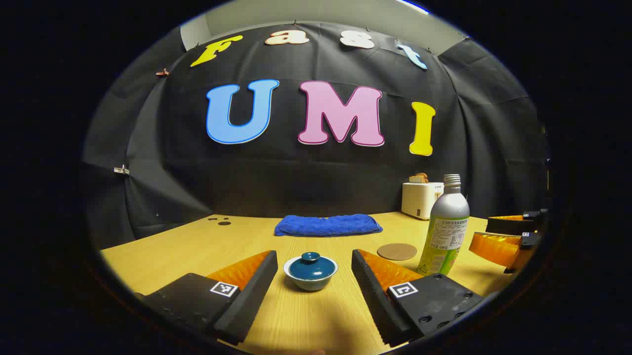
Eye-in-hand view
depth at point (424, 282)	0.058 metres
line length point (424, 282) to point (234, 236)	0.510 metres
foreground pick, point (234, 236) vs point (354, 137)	point (234, 236)
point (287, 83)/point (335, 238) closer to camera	point (335, 238)
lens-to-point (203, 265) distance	0.214 metres
